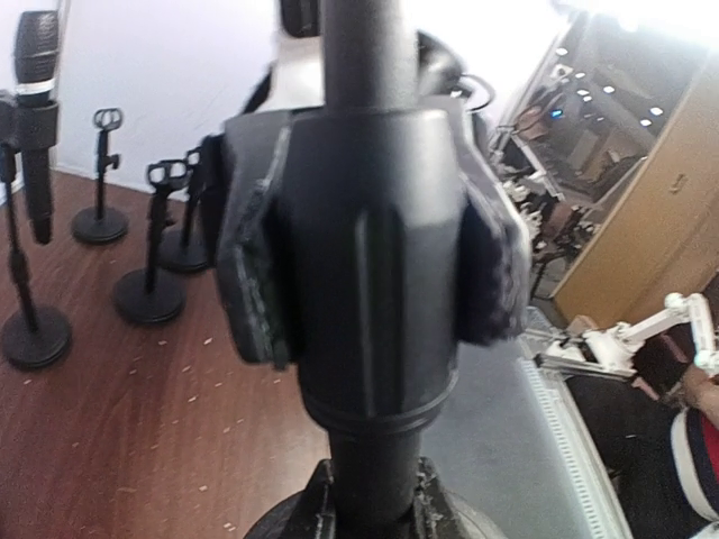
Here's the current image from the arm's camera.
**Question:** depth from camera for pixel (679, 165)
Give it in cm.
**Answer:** ~196.2 cm.

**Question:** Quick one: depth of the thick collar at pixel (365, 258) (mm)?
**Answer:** ~49 mm.

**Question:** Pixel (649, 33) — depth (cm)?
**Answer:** ~209.7 cm.

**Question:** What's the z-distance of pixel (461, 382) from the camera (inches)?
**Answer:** ~26.4 in.

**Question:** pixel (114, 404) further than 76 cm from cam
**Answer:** No.

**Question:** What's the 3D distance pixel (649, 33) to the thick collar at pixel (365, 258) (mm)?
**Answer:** ~3751 mm.

